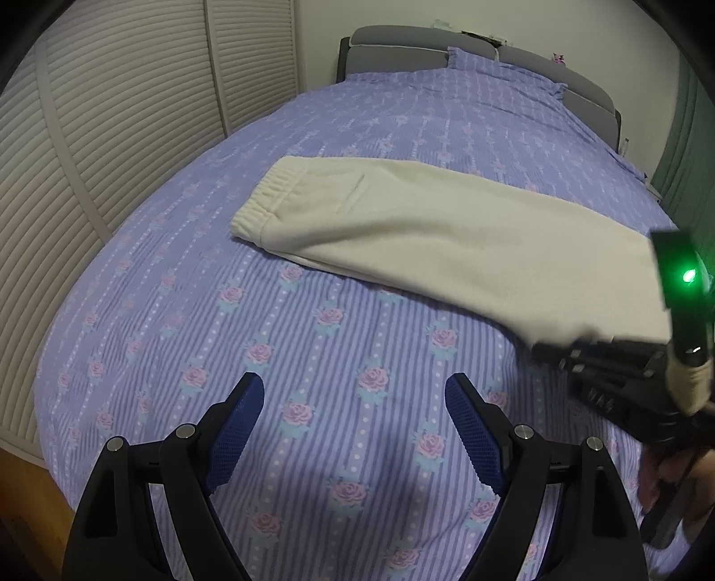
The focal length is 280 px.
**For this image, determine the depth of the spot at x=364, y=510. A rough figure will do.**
The depth at the spot at x=364, y=510 is 6 inches.

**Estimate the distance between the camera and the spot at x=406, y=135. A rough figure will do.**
From the viewpoint of this photo, the spot at x=406, y=135 is 18 inches away.

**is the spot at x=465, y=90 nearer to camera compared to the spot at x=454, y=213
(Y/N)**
N

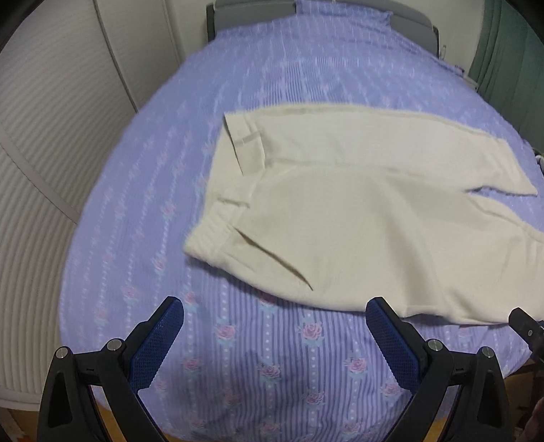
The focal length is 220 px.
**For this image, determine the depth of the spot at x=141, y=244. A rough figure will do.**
The depth at the spot at x=141, y=244 is 11 inches.

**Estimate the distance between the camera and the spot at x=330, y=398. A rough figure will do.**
From the viewpoint of this photo, the spot at x=330, y=398 is 7 inches away.

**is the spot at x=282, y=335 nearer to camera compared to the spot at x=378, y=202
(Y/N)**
Y

